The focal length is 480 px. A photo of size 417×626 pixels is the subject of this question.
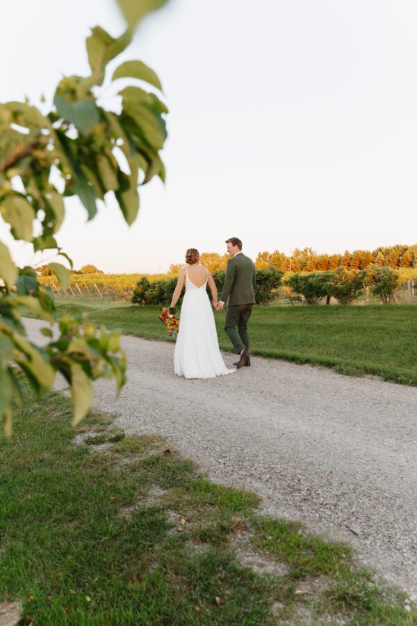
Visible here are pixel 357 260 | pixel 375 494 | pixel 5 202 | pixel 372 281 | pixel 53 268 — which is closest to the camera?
pixel 5 202

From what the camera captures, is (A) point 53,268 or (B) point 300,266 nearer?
(A) point 53,268

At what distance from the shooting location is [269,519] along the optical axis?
3699 mm

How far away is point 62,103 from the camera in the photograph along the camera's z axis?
0.74 meters

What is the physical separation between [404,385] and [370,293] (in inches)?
561

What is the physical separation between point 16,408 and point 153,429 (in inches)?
117

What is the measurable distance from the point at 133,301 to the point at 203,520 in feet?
97.6

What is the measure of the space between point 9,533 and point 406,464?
3.74 metres

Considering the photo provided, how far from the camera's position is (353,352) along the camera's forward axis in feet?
37.6

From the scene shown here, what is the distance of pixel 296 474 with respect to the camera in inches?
184

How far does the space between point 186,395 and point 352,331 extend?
7463 millimetres

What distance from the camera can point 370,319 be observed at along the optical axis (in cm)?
1572

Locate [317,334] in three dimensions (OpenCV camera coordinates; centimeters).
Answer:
(322, 62, 1416)

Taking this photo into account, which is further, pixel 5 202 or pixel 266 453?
pixel 266 453

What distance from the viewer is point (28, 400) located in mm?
8500

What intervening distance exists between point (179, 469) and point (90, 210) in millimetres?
4246

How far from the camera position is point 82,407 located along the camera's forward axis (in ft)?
2.83

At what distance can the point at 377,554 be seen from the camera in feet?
10.7

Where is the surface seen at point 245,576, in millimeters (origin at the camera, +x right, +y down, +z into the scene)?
(229, 1623, 2961)

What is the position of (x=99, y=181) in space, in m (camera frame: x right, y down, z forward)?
(-0.21, -0.26, 0.94)

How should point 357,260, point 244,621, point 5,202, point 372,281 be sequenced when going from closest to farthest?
point 5,202 < point 244,621 < point 372,281 < point 357,260

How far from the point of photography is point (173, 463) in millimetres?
4938

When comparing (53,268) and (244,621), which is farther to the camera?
(244,621)
